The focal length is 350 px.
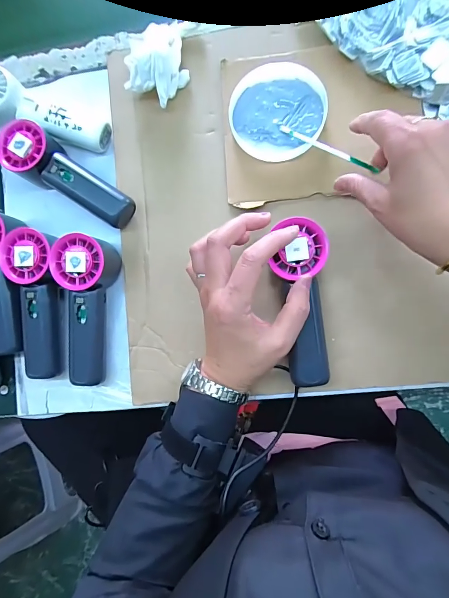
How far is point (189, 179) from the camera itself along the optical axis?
0.394 m

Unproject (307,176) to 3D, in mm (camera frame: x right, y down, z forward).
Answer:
(90, -132, 373)

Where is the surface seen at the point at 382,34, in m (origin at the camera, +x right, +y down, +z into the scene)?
(0.161, -0.269, 0.353)

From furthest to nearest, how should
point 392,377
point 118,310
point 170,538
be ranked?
point 118,310
point 392,377
point 170,538

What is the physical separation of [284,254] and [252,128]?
0.521 feet

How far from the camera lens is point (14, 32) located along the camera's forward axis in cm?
70.8

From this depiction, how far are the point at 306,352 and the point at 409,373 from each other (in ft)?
0.372

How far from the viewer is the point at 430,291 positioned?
1.112ft

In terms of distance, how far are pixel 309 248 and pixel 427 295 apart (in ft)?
0.431

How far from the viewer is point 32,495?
1.206 m

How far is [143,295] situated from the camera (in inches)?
15.22

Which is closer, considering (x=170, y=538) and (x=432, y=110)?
(x=170, y=538)

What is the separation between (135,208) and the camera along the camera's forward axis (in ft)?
1.291

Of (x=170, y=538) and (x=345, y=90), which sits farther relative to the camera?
(x=345, y=90)

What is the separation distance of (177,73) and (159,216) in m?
0.161

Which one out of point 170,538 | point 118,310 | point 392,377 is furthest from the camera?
point 118,310

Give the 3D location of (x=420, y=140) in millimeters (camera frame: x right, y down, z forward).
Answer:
(134, -109, 239)

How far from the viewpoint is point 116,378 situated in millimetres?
390

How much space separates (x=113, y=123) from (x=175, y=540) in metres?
0.436

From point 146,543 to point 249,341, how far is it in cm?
19.5

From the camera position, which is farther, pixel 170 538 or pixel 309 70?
pixel 309 70

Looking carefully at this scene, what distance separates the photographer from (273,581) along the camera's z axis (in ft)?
0.609

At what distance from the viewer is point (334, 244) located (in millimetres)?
352
